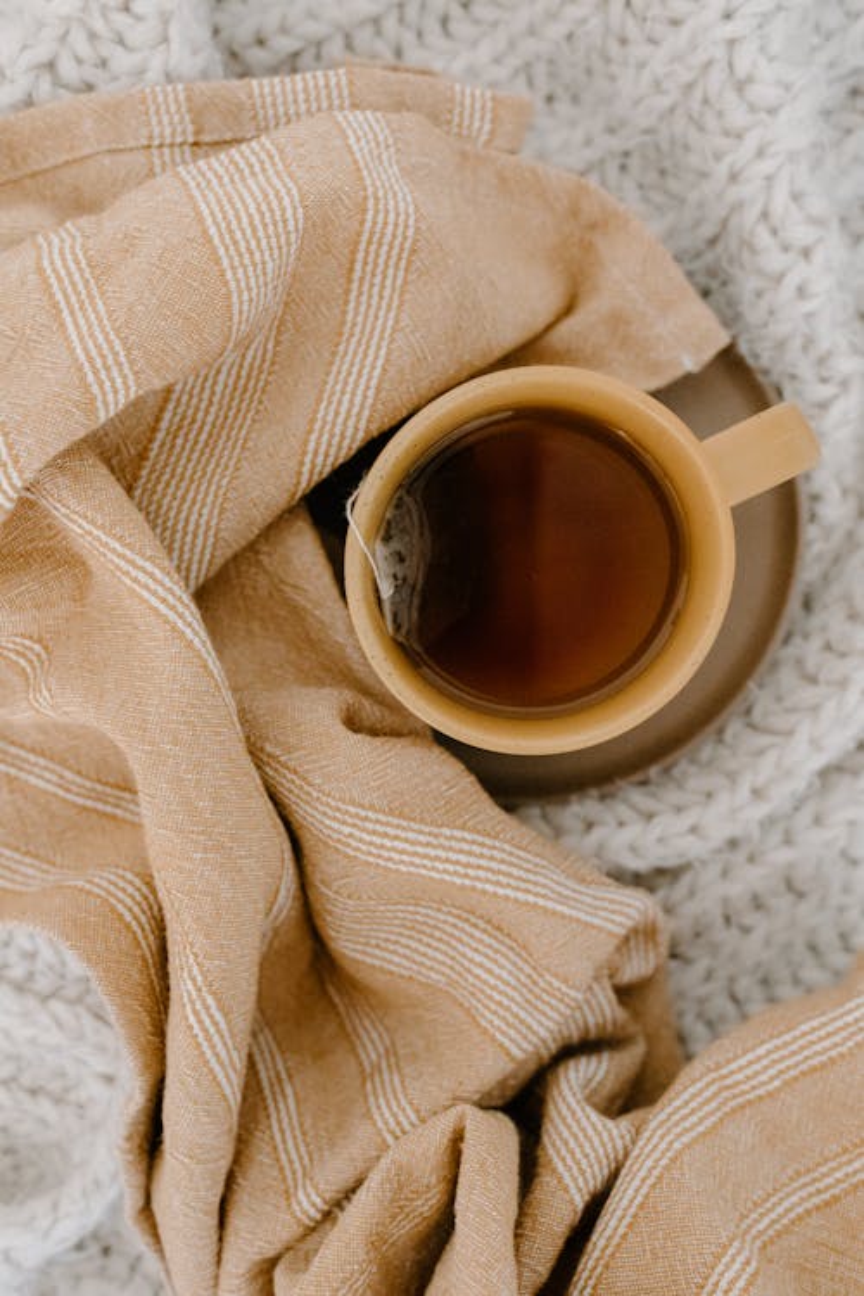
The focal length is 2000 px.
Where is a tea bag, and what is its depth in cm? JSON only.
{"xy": [427, 557], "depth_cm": 50.5}
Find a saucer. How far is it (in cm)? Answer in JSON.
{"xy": [731, 645], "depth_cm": 52.0}
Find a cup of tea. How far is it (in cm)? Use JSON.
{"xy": [553, 555], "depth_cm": 51.4}
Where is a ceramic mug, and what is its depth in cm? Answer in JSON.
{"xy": [678, 472], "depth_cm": 47.9}
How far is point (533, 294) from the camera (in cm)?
50.4
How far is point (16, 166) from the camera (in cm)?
48.7
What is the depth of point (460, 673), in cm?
51.0
